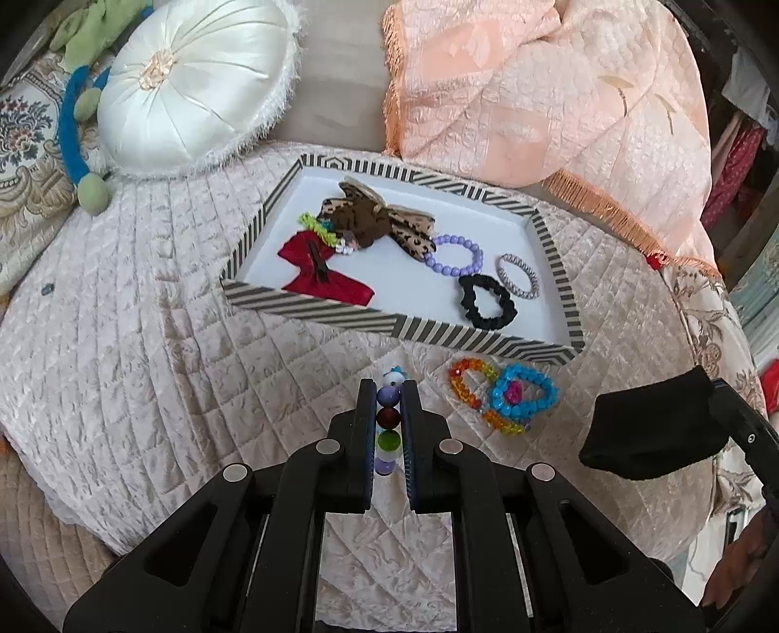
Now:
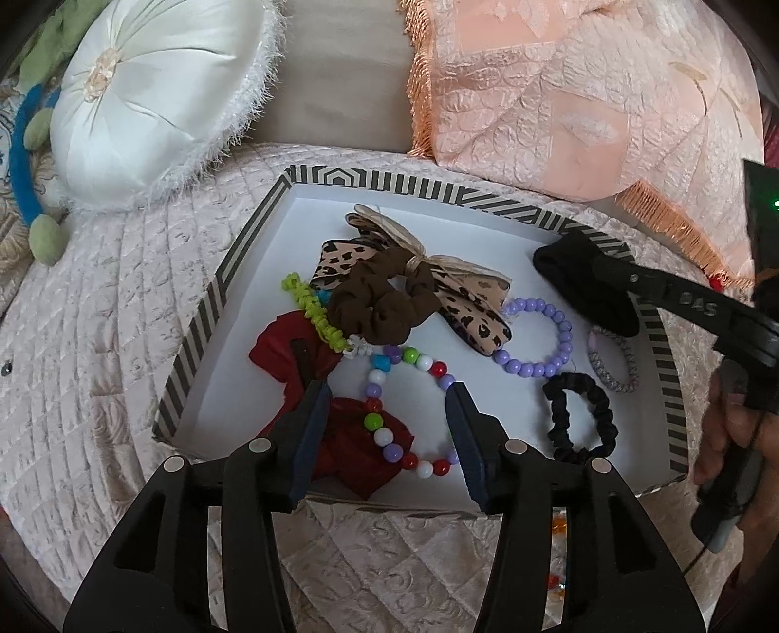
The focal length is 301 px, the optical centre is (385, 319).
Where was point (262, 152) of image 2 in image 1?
[275, 146]
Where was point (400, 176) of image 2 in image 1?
[373, 164]
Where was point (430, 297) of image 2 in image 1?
[386, 225]
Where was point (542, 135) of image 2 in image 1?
[481, 138]
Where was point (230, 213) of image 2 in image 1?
[258, 182]
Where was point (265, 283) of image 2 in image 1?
[287, 218]
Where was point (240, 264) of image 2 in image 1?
[273, 207]
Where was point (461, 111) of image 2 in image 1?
[421, 122]
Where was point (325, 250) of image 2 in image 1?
[324, 204]
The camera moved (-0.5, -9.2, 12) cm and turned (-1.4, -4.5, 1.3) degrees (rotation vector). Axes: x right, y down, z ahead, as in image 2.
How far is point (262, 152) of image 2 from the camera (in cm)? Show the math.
In image 1: (275, 146)
Lens distortion: too large to triangulate
Depth by eye ≈ 32.3 cm
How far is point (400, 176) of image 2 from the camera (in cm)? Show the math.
In image 1: (373, 164)
Lens distortion: too large to triangulate
Depth by eye ≈ 22.6 cm
